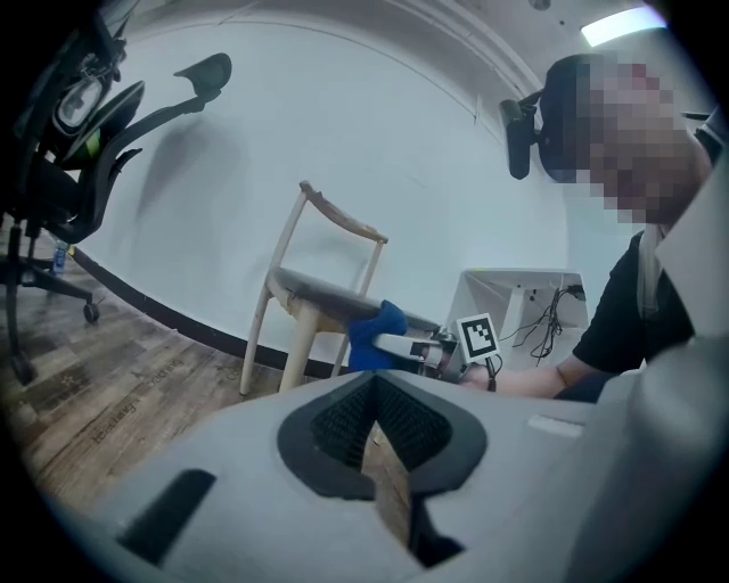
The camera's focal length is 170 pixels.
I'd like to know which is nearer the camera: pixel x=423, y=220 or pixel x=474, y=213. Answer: Of pixel x=423, y=220 and pixel x=474, y=213, the shallower in depth is pixel x=423, y=220.
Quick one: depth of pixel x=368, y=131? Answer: Seen from the camera, pixel x=368, y=131 lies at a depth of 703 millimetres.
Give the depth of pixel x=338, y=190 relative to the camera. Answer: Pixel x=338, y=190 is at a depth of 690 millimetres.
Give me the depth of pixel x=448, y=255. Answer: Along the camera's viewing axis, pixel x=448, y=255 is 908 millimetres out.
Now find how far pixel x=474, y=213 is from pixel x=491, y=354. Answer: A straight line from pixel x=491, y=354 to pixel x=474, y=213 would be 1082 millimetres long.
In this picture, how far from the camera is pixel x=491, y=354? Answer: Relative to the camera, pixel x=491, y=354 sits at a depth of 218 millimetres.
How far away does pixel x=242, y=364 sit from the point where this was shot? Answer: The range from the camera to pixel x=242, y=364 is 567 millimetres.
